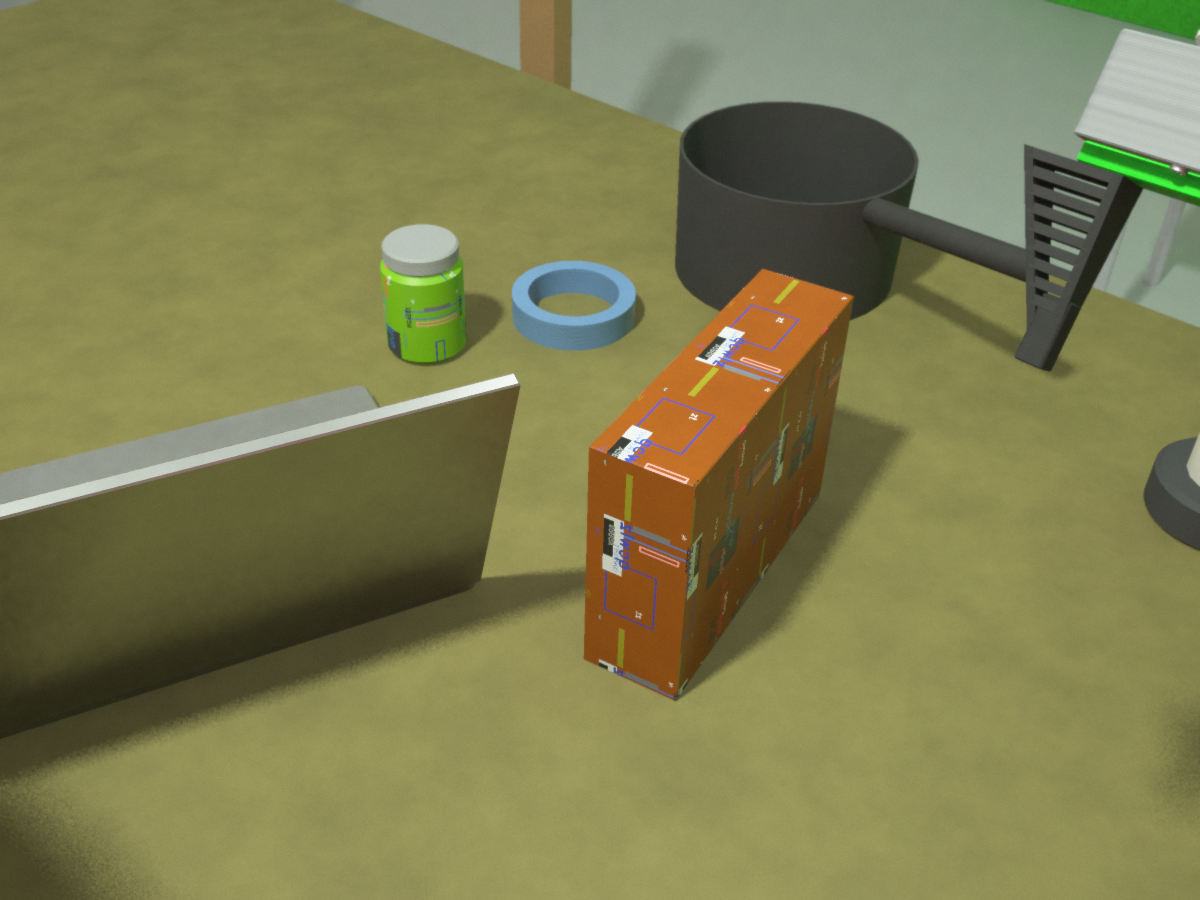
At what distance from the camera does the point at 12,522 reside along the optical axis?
55.3 cm

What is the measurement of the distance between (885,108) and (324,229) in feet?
7.378

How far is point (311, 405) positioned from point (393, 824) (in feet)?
1.214

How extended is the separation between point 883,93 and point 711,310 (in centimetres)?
232.4

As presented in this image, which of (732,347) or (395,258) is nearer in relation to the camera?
(732,347)

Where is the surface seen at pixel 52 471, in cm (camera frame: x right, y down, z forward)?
(-37.7, 1.5, 87.6)

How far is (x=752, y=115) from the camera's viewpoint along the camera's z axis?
1.149 m

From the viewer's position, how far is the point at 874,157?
1134 millimetres

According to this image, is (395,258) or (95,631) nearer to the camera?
(95,631)

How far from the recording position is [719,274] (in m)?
1.062

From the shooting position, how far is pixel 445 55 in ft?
4.983

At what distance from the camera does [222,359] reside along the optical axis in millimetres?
1008

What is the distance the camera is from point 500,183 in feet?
4.133

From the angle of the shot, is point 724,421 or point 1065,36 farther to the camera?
point 1065,36

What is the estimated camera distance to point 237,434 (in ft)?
2.997

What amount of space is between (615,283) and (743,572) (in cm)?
36.6

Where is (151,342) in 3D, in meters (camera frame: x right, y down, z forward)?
(-0.361, -0.087, 1.025)
